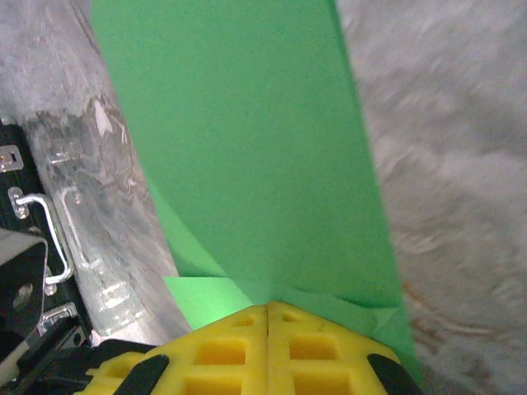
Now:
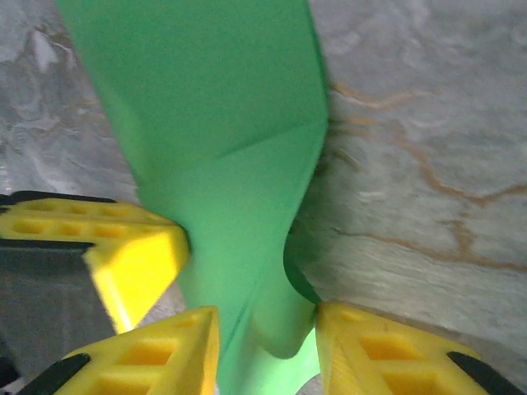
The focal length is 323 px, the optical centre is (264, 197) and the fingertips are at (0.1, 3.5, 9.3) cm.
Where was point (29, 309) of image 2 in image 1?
out of view
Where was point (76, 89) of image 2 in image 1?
[127, 162]
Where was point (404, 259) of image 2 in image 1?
out of view
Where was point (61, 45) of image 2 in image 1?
[116, 119]
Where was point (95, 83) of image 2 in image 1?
[142, 166]
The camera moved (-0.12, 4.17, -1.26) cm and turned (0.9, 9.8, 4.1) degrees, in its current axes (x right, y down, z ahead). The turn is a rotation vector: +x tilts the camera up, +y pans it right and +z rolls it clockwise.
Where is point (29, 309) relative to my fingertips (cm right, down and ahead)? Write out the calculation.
Match in image 1: out of view, so can't triangulate
Depth ≈ 9.7 cm
Right of the camera = (x − centre x) × depth ÷ focal length = (29 − 264) × 9.7 ÷ 323 = -7.1 cm
Down from the camera = (y − centre y) × depth ÷ focal length = (309 − 197) × 9.7 ÷ 323 = 3.4 cm
From the fingertips = (right, down, depth) − fingertips = (-7.1, 3.4, 9.7) − (0.1, 3.5, 9.3) = (-7.2, -0.1, 0.4) cm
Between the fingers? no
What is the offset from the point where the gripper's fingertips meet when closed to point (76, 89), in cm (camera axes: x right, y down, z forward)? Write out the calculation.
Match in image 1: (127, 162)
Lens distortion: small
With the camera's turn undone = (127, 162) rotated by (-0.9, -9.8, -4.1) degrees = (54, 177)
Shift in y = 177 − 89 = 88 px
Pixels from centre = 177 − 197 = -20 px
Depth = (focal length × move down − pixels from centre × move ahead) ÷ shift = (323 × 4.17 − (-20) × (-1.26)) ÷ 88 = (1346.91 − 25.2) ÷ 88 = 1321.71 ÷ 88 = 15.0 cm
Right of the camera ≈ -8.9 cm
Down from the camera ≈ -5.1 cm
From the fingertips = (right, down, depth) − fingertips = (-8.9, -5.1, 15.0) − (0.1, 3.5, 9.3) = (-9.0, -8.6, 5.7) cm
Between the fingers? no
